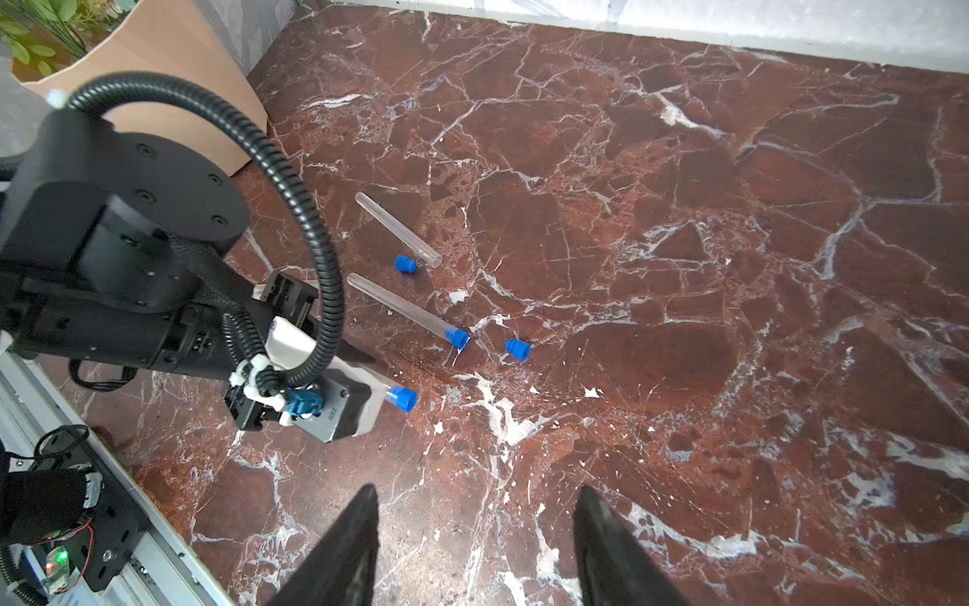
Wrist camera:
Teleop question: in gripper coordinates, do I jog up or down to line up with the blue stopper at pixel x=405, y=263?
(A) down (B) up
(A)
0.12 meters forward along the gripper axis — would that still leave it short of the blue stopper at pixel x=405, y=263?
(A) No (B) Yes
(B)
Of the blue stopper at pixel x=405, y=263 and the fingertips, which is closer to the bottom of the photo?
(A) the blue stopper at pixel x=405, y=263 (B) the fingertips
(B)
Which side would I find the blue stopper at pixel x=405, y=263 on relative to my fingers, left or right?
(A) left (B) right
(A)
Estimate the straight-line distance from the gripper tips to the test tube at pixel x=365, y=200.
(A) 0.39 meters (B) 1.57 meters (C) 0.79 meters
(A)
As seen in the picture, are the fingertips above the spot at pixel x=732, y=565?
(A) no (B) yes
(B)
